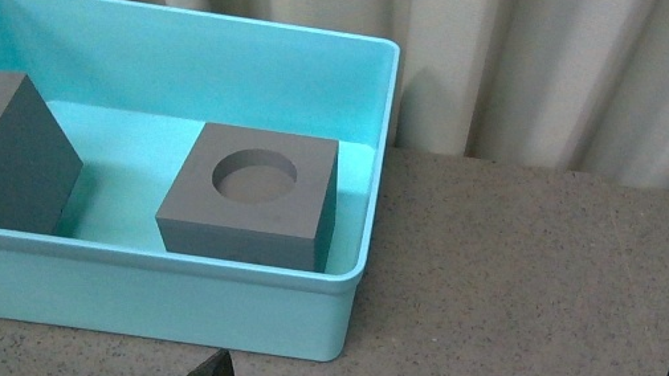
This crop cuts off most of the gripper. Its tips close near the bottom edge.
Relative to my fingers, the box near (183, 299) is on my left.
The round-recess cube near (248, 195) lies at roughly 324 mm from the camera.
Measured from the fingertips, the held cube near (19, 166) is 330 mm away.
With respect to the gripper tips, the lateral displacement of the round-recess cube near (248, 195) is 100 mm to the left.
The camera is separated from the box near (183, 299) by 280 mm.
